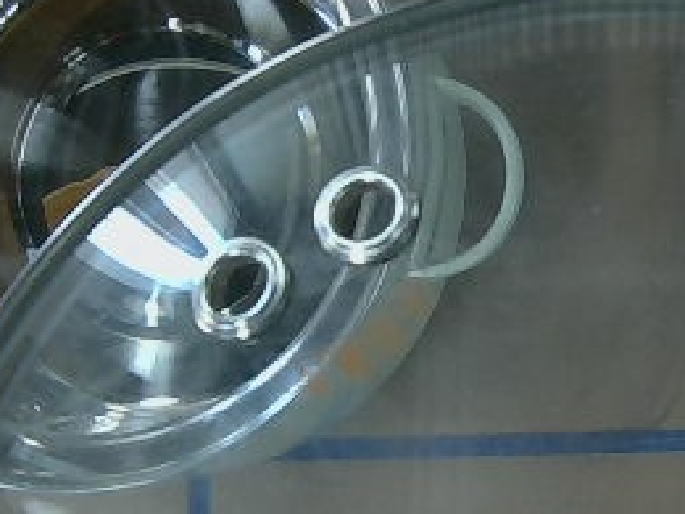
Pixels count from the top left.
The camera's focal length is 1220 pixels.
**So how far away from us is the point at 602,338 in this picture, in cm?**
50.9 centimetres

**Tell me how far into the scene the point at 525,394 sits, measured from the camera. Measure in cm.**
51.3 centimetres

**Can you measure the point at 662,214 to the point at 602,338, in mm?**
59 millimetres

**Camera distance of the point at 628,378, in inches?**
20.1 inches

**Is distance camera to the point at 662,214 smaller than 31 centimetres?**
nope

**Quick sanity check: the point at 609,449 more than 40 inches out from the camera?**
nope

